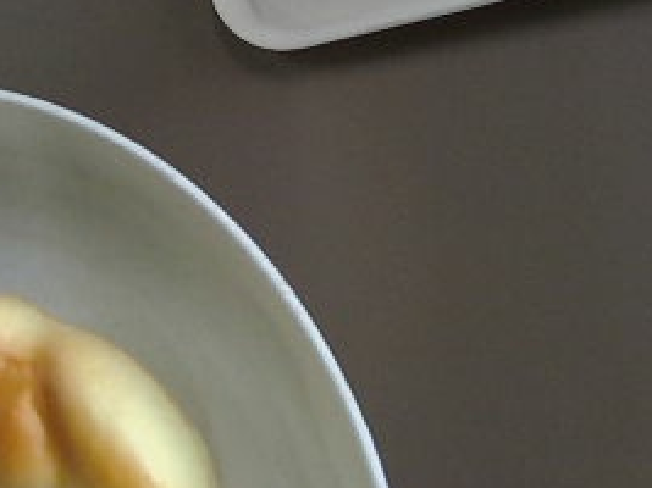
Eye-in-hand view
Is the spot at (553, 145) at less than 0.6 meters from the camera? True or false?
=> true
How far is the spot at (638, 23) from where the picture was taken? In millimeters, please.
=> 389 millimeters
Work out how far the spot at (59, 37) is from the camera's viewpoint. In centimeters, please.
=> 47.8 centimeters
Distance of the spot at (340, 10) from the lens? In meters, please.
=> 0.428 meters
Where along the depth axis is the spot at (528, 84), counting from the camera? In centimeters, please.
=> 40.3 centimeters
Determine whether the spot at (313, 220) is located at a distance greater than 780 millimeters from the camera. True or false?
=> false
